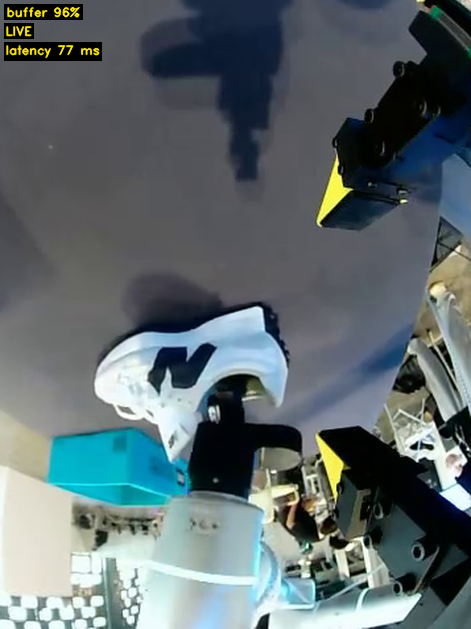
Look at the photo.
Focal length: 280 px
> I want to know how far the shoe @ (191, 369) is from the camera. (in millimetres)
323 mm
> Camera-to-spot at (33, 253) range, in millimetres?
257 mm
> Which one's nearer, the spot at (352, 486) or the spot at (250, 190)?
The spot at (352, 486)
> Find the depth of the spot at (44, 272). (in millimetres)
278 mm
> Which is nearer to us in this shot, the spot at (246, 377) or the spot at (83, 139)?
The spot at (83, 139)
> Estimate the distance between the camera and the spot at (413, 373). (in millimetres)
2069 mm
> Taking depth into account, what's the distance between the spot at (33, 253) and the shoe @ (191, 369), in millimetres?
240 mm
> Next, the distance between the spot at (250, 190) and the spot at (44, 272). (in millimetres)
258 mm
